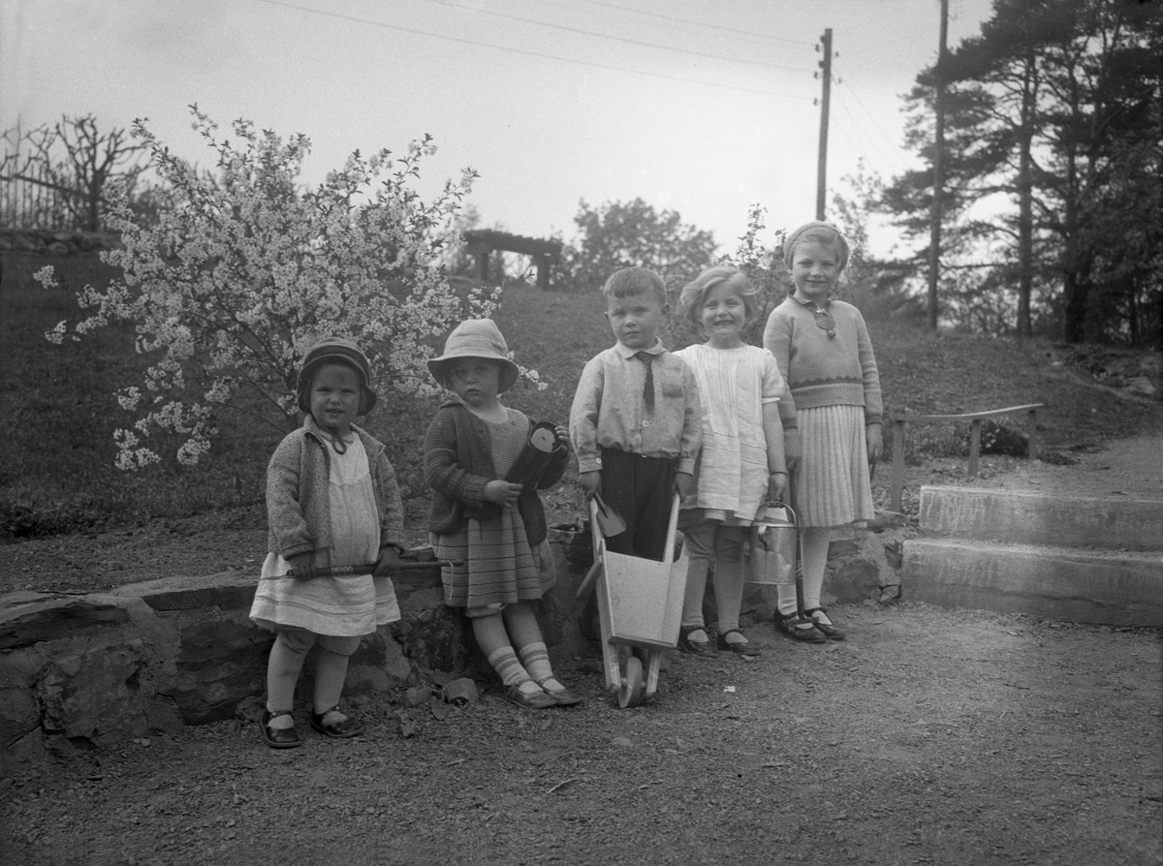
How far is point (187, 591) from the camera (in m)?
3.008
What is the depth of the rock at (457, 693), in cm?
332.2
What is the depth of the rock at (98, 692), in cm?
276.0
